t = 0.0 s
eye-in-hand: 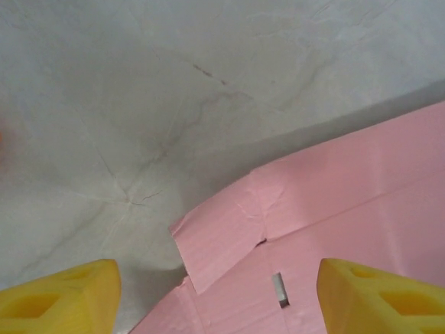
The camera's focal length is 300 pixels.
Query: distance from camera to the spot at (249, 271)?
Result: 6.0 inches.
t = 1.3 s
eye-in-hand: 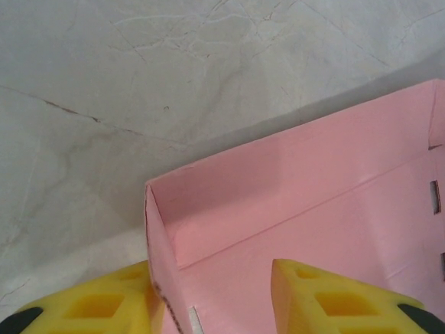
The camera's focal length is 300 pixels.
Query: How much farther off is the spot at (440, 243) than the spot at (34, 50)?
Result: 3.4 inches.
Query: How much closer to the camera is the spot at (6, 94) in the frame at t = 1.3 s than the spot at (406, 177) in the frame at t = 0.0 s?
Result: 3.1 inches.
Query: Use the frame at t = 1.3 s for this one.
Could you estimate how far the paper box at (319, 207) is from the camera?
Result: 5.5 inches.
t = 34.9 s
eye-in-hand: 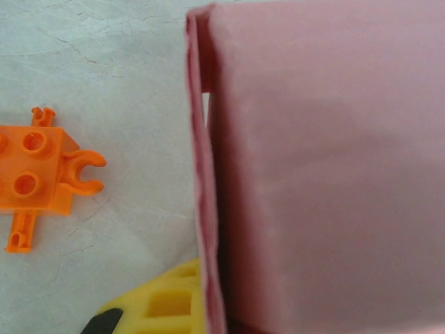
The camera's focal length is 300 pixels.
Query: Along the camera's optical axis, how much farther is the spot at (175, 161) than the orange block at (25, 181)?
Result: 1.2 inches.
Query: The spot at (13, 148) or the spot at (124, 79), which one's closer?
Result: The spot at (13, 148).
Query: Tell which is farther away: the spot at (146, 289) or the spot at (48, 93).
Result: The spot at (48, 93).
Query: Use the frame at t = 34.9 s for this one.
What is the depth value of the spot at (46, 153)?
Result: 4.3 inches.
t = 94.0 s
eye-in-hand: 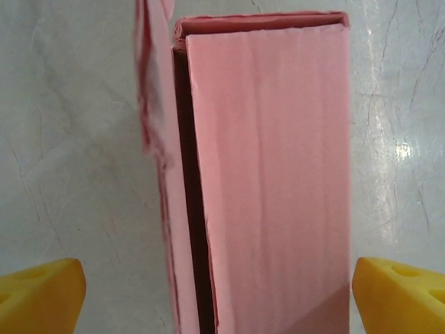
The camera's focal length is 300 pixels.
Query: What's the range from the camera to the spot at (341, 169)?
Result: 3.0 inches.
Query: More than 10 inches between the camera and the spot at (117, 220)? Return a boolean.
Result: False
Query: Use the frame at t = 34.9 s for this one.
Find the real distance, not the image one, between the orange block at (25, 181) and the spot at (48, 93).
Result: 2.0 inches.
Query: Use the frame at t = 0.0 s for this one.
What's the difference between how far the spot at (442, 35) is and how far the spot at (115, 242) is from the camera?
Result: 1.2 inches.
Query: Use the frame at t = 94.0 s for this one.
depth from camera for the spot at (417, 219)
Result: 7.4 inches.
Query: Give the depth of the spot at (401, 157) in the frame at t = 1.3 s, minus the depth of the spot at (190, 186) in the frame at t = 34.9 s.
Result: 0.9 inches.
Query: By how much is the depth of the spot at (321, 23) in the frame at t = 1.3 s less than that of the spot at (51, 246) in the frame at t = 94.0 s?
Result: 2.2 inches.
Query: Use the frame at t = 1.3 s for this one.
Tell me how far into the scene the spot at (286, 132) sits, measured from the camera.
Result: 5.1 inches.
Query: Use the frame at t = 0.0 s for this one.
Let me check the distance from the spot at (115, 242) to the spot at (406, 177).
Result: 6.2 inches.
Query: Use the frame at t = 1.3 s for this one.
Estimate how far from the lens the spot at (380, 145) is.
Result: 5.9 inches.
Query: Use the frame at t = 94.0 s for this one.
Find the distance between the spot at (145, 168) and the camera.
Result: 7.0 inches.
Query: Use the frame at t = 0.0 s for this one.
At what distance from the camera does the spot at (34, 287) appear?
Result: 2.8 inches.
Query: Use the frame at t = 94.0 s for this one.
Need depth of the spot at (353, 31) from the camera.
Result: 6.6 inches.
